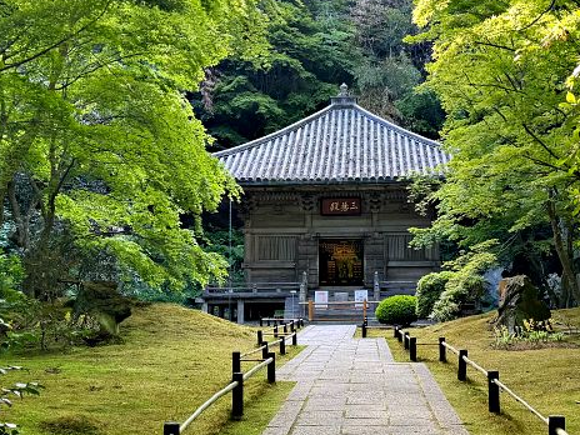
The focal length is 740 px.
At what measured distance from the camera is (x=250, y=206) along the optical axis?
26747 mm

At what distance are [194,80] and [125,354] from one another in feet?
15.2

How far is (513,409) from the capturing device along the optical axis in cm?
790

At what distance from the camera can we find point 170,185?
440 inches

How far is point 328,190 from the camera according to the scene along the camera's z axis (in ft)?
85.1

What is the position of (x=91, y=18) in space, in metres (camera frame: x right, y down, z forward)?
(-2.22, -2.26, 8.62)

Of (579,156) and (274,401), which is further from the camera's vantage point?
(274,401)

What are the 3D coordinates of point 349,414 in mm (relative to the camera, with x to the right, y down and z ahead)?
(650, 2116, 8012)

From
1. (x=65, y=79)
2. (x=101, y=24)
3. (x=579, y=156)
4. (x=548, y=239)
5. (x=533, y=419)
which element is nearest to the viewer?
(x=579, y=156)

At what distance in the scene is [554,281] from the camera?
23341 mm

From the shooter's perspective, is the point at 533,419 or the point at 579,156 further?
the point at 533,419

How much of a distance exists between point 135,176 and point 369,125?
19.0 m

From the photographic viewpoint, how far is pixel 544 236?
22440mm

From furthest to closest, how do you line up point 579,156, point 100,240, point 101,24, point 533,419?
point 100,240 > point 101,24 > point 533,419 > point 579,156

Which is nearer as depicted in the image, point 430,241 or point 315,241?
point 430,241

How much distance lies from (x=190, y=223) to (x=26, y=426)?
22.6 m

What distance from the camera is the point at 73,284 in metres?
15.5

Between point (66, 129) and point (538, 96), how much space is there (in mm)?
7484

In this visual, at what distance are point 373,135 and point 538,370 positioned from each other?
18.7 metres

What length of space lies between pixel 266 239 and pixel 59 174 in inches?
551

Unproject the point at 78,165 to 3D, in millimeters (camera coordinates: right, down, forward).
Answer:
(-3420, -850, 12469)

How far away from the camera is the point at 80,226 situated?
13.9 m

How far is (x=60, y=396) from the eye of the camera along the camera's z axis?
335 inches
